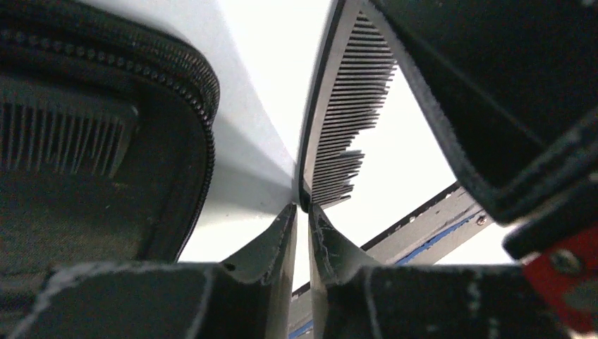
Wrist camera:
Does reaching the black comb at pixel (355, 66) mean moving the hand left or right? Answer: right
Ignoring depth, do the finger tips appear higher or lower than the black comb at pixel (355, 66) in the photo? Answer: lower
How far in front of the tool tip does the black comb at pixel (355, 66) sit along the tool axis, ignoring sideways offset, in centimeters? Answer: about 1.9 cm
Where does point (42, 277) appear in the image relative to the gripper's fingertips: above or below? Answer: below
